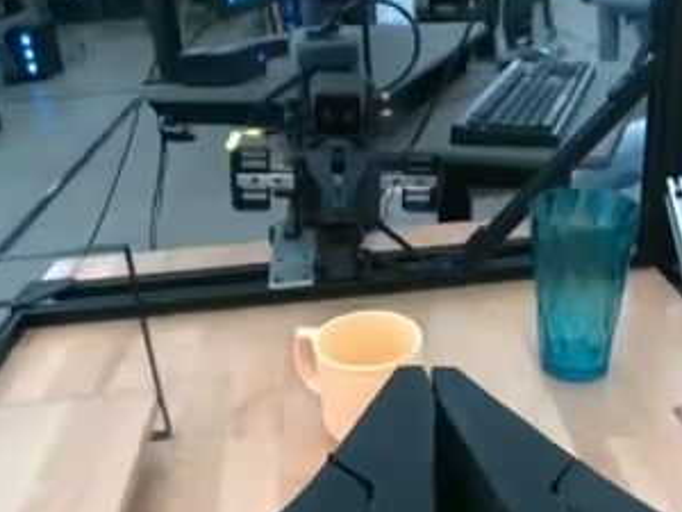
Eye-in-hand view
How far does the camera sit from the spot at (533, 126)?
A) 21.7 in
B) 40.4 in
B
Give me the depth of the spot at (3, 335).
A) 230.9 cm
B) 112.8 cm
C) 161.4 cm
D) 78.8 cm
D
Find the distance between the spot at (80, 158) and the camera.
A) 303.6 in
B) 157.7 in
B
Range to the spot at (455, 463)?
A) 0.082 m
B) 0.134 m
A
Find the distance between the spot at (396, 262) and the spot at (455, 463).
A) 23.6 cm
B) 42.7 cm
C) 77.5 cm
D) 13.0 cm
C
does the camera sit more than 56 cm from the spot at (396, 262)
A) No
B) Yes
B
